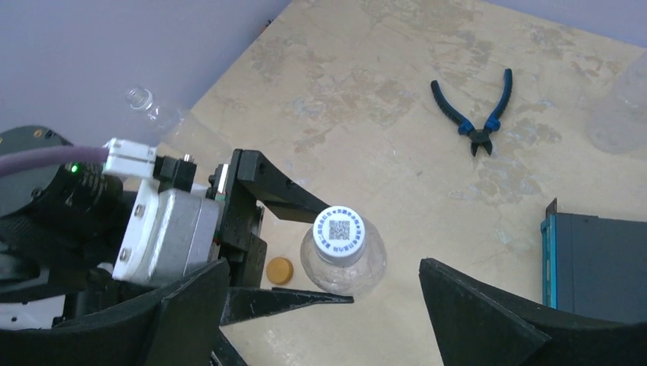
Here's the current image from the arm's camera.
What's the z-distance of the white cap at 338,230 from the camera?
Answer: 18.2 cm.
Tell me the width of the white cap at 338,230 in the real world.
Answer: 2.8 cm.
